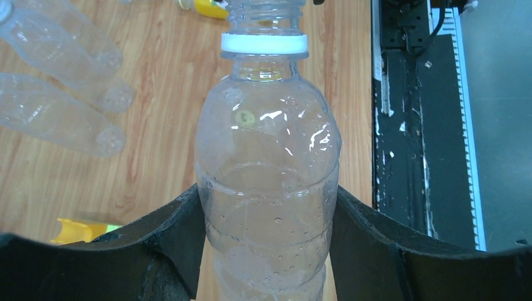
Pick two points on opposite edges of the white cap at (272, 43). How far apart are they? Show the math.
True size ≈ 2.9 cm
Edges: (221, 43), (307, 44)
Apparent size = √((307 - 221)² + (44 - 43)²) = 86 px
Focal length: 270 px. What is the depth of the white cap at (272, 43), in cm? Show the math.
Depth = focal length · true size / apparent size = 270 · 2.9 / 86 = 9.1 cm
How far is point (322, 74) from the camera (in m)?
0.422
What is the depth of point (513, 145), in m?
0.358
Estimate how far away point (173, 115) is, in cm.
43.7
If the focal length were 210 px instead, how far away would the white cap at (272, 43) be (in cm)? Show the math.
Depth = focal length · true size / apparent size = 210 · 2.9 / 86 = 7.1 cm
